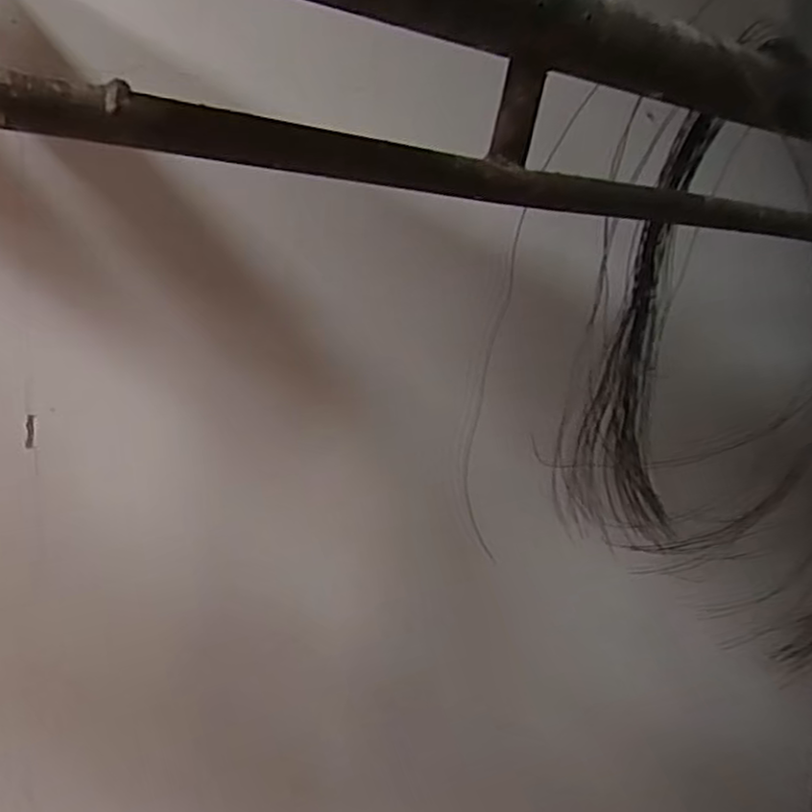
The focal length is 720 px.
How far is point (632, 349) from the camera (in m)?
0.56
